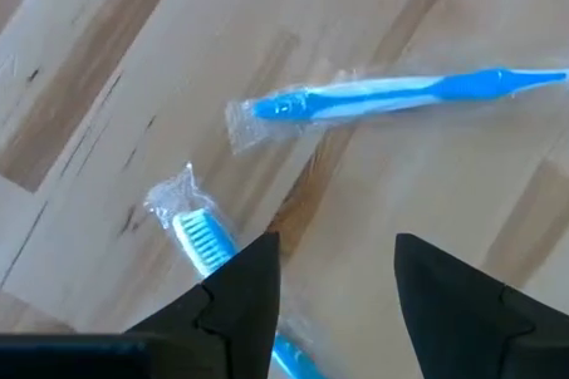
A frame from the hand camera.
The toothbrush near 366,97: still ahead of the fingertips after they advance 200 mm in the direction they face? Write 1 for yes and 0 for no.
0
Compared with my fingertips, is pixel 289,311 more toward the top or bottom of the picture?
bottom
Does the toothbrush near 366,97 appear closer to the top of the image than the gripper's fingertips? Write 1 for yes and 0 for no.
1
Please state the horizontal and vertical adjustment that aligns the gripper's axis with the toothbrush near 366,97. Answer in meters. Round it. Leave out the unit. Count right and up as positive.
[0.02, 0.03]
